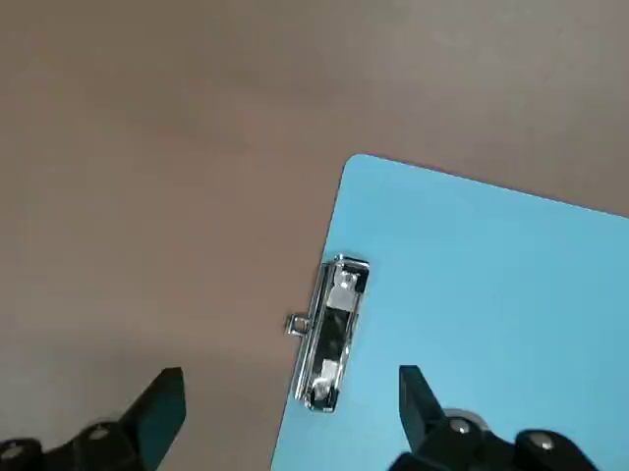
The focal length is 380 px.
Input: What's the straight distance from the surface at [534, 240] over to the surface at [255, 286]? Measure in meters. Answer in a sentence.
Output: The distance is about 0.173 m.
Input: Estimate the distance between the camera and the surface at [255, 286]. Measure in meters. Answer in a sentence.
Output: The surface at [255, 286] sits about 0.237 m away.
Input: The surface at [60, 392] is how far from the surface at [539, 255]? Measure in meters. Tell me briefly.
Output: About 0.315 m.
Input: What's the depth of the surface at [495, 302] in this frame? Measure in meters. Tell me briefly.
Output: Around 0.233 m.
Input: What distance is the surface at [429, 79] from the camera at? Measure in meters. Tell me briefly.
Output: Roughly 0.218 m from the viewpoint.
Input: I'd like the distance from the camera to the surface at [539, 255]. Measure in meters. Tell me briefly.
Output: About 0.230 m from the camera.
